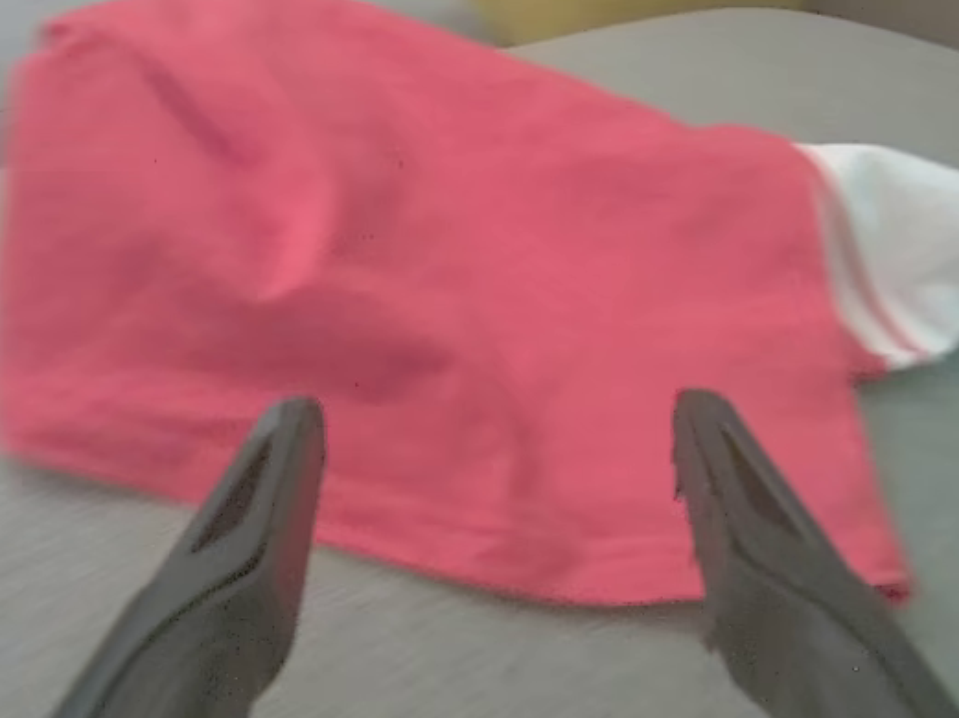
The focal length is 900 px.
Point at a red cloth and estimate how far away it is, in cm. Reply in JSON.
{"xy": [341, 208], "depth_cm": 23.9}
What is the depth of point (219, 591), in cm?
7.7
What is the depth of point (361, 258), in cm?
23.9
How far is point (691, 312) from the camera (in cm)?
27.6
